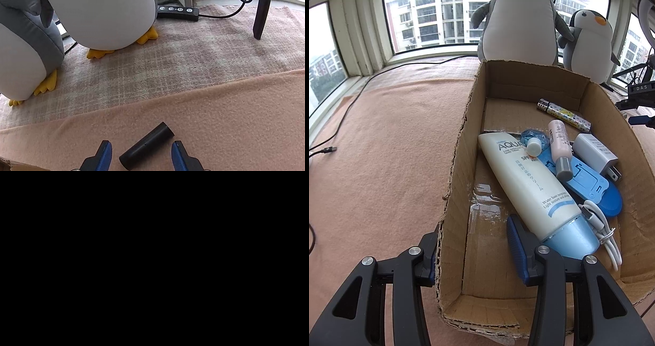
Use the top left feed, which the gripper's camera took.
Query: What width must the gripper clear to close on the black cylinder at (146, 145), in cm? Leave out the unit.
Result: 1.6
Query: How far is the black cylinder at (146, 145) from where the picture was taken, in cm? Leave out the unit.
Result: 12.6
Query: real length of the black cylinder at (146, 145), in cm? Leave out the unit.
Result: 5.1
Query: Compare the black remote at (178, 11) with the pink blanket at (252, 131): which one is closer to the camera?
Result: pink blanket
